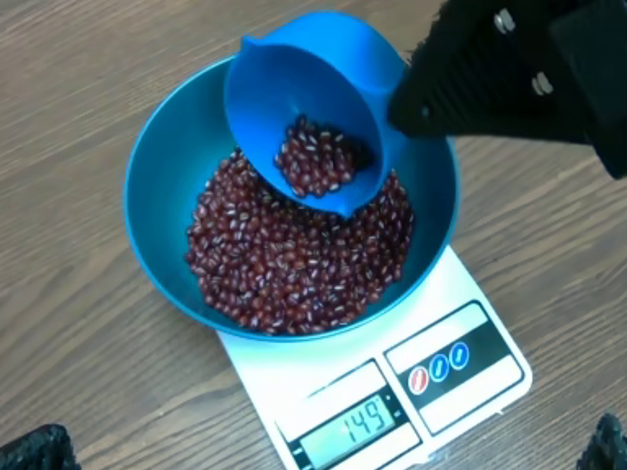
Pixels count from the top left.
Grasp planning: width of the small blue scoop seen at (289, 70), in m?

I'd say 0.087 meters.

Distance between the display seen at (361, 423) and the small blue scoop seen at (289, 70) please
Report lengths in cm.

Close to 19.2 centimeters.

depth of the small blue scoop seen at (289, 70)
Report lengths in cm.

Around 24.7 centimeters.

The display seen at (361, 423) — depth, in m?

Depth: 0.303 meters.

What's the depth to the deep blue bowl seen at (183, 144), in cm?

It's about 30.2 centimeters away.

